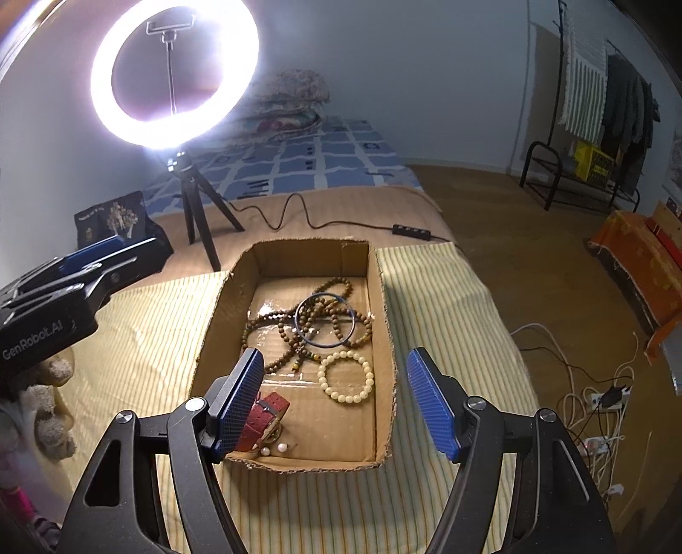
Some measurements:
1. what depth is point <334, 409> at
I'd estimate 0.233 m.
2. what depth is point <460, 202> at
I'd estimate 1.190 m.
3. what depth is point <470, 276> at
I'd estimate 0.356 m.
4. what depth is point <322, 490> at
I'd estimate 0.181 m.
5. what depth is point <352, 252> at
I'd estimate 0.332 m.
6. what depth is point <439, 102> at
I'd estimate 1.243 m.
